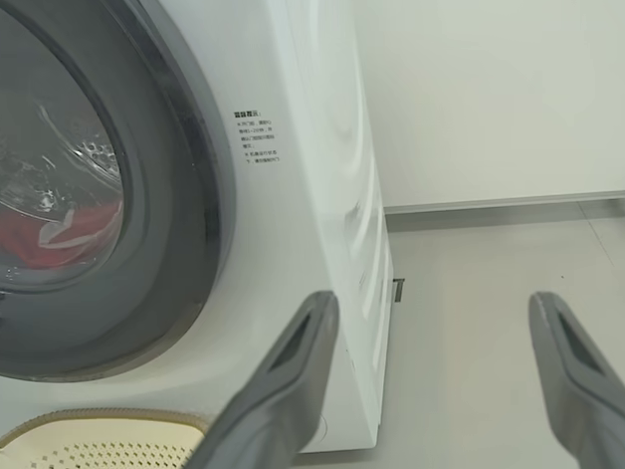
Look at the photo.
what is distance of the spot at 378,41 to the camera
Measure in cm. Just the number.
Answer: 89.4
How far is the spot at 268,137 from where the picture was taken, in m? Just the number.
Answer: 0.424
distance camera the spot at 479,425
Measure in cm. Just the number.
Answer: 57.0
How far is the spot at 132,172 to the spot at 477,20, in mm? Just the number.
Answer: 664
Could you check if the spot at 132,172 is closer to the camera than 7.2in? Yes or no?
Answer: no
